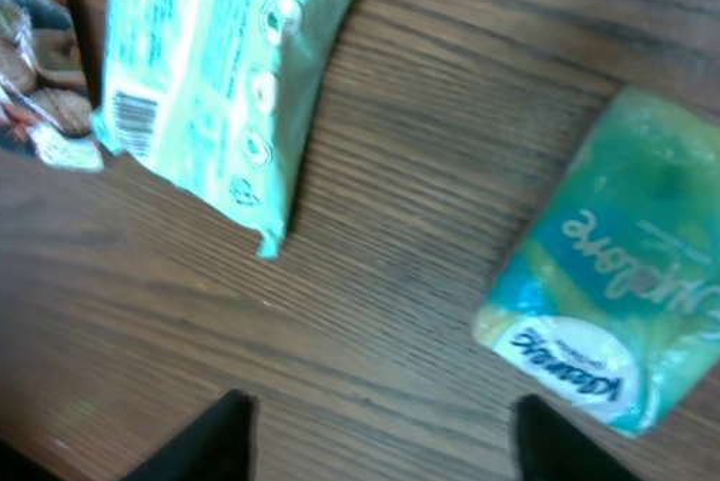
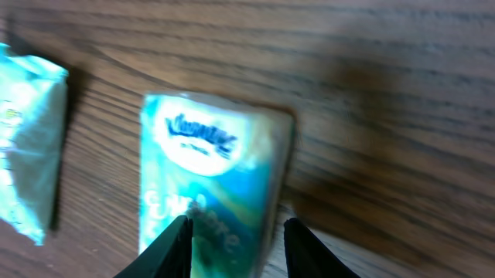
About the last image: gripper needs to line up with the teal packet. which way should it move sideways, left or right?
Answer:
Left.
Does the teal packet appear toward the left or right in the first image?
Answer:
Right.
